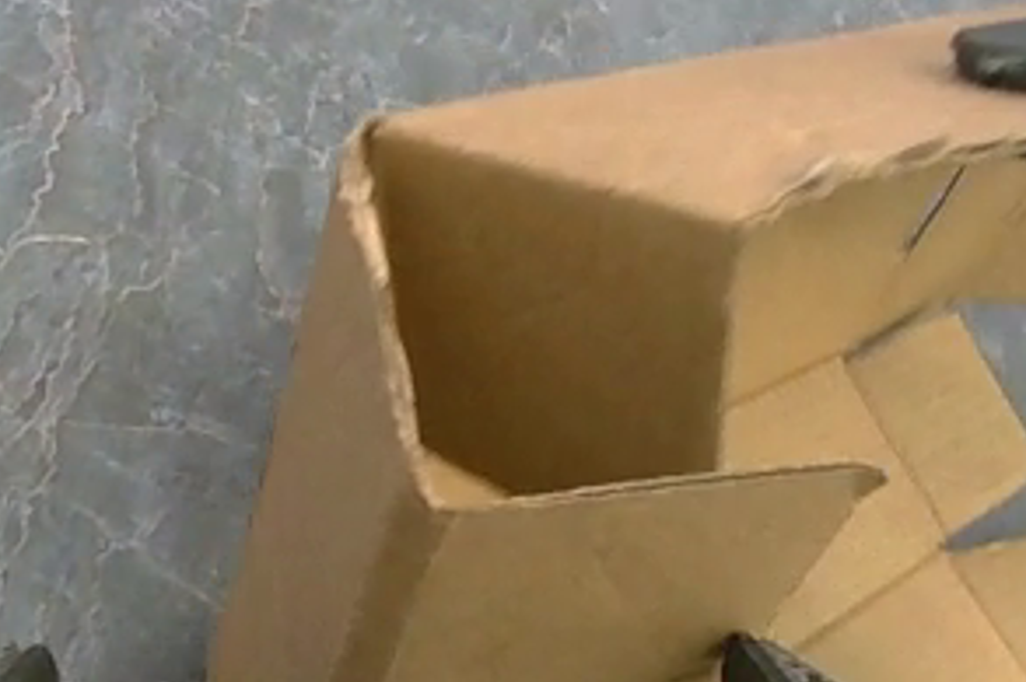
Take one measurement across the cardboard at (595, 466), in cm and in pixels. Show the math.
Actual span ~ 6.3 cm
Endpoints: (337, 198), (752, 629)
Span in pixels = sqrt((752 - 337)**2 + (629 - 198)**2) = 598 px
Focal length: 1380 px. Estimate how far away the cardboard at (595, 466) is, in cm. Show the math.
Distance = focal length * actual span / span in pixels = 1380 * 6.3 / 598 = 14.5 cm
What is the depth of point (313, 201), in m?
0.270
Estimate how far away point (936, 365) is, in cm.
33.3
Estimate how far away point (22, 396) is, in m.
0.217
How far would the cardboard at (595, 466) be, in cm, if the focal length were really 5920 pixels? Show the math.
Distance = focal length * actual span / span in pixels = 5920 * 6.3 / 598 = 62.4 cm
